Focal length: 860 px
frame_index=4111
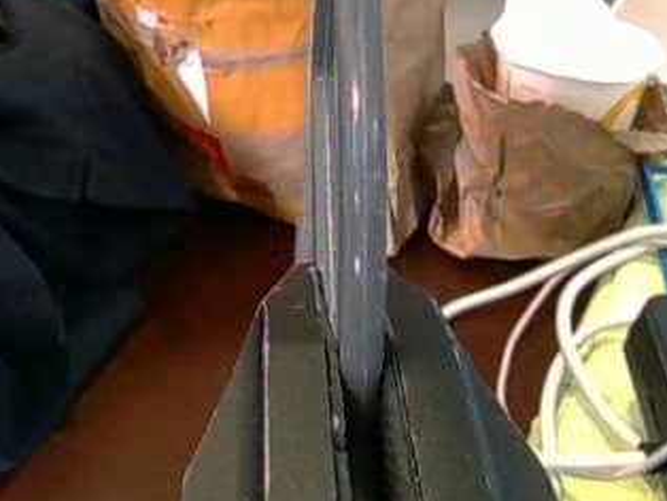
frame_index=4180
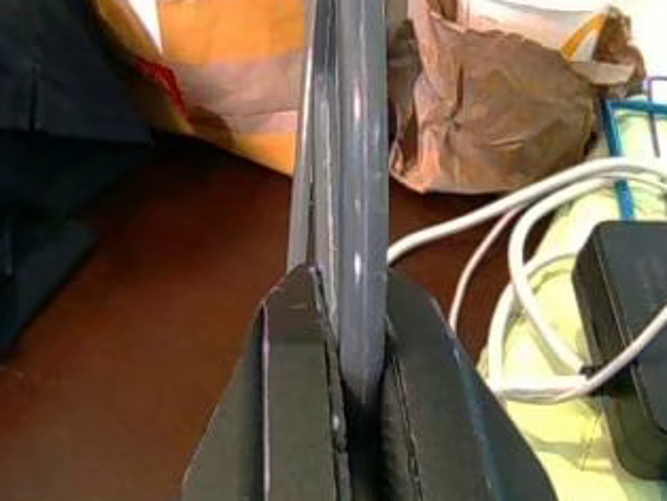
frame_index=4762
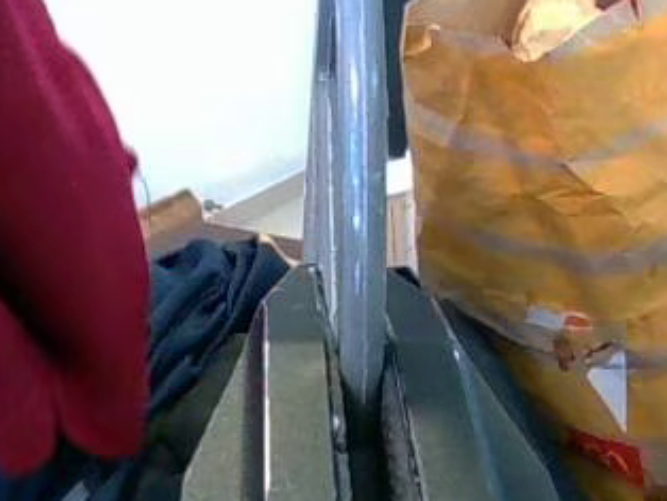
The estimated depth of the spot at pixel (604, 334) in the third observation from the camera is 37.3 centimetres.
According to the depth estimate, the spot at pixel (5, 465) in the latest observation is 23.2 centimetres from the camera.
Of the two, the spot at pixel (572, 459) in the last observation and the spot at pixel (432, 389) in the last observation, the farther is the spot at pixel (572, 459) in the last observation.
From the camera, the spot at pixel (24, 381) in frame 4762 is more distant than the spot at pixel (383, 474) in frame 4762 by 14.5 centimetres.
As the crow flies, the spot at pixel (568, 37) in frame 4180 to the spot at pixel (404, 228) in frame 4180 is 12.9 centimetres.
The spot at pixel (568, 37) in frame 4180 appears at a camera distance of 42.8 centimetres.
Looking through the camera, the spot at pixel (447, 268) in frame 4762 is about 42.4 centimetres away.
